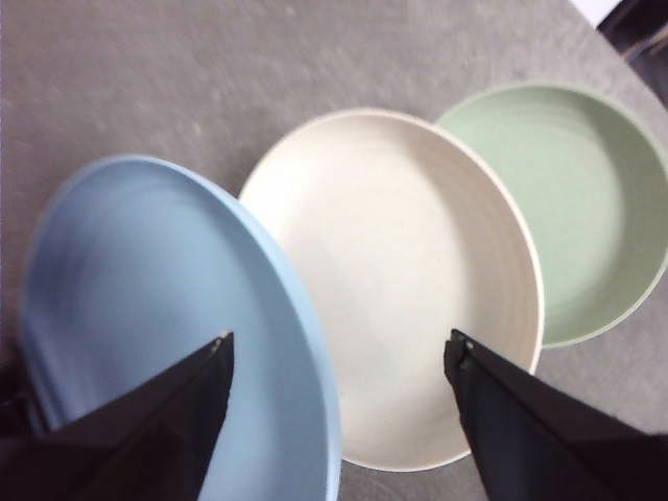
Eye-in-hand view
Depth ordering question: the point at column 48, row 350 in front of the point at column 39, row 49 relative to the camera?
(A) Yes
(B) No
A

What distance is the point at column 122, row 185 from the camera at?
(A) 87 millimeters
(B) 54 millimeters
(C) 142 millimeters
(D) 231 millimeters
D

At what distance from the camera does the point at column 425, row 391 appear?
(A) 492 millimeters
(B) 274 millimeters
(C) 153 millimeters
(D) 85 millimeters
B

